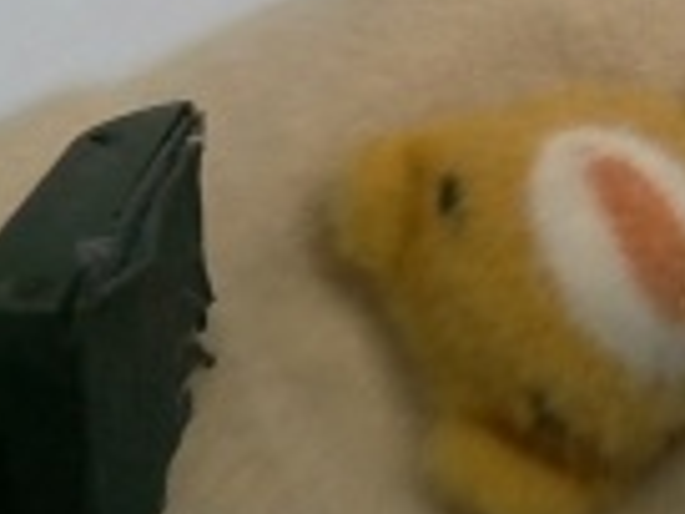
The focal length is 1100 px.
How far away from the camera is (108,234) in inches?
2.92

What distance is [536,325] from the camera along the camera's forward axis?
10.0 cm

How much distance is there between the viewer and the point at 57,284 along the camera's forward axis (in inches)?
2.71

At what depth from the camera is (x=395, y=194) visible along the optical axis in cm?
10.8

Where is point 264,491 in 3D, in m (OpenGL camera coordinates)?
(-0.007, -0.021, -0.105)

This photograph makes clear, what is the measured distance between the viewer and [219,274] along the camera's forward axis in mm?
112

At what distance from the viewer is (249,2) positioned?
0.152m

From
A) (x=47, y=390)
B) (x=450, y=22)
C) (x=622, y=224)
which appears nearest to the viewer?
(x=47, y=390)

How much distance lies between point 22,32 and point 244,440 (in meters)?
0.074

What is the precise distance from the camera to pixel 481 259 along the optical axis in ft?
0.335

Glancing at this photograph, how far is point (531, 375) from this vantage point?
0.101 m

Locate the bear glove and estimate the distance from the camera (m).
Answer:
(430,350), 0.107 m

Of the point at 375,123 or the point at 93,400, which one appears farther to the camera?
the point at 375,123

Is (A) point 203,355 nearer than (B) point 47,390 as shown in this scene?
No

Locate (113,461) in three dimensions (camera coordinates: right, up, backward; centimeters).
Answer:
(-1.4, -1.3, -7.3)

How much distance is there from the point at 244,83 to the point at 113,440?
59mm

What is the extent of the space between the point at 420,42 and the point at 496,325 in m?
0.037
